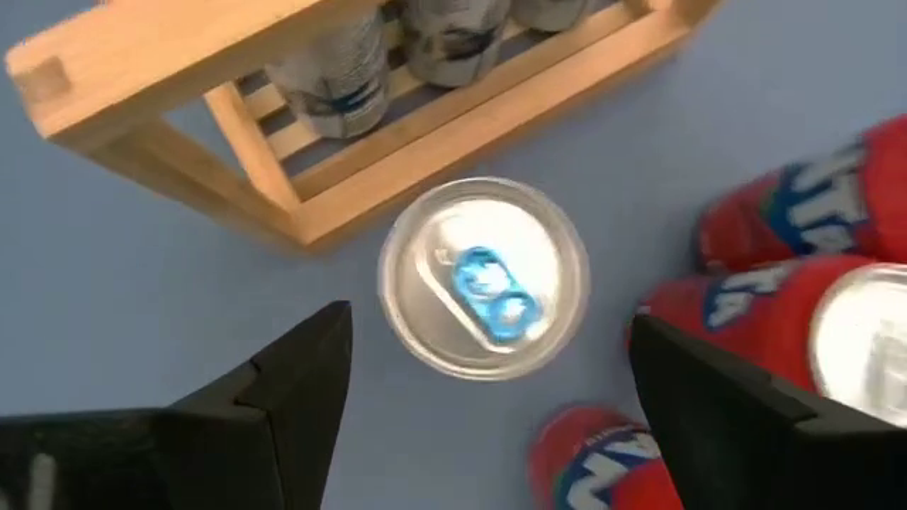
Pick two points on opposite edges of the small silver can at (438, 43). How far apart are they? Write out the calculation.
Actual size: about 4.7 cm
Endpoints: (404, 43), (499, 43)
Size in pixels = 499 - 404 = 95 px
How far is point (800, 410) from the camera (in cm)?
6.8
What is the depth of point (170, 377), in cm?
22.5
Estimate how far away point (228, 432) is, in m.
0.045
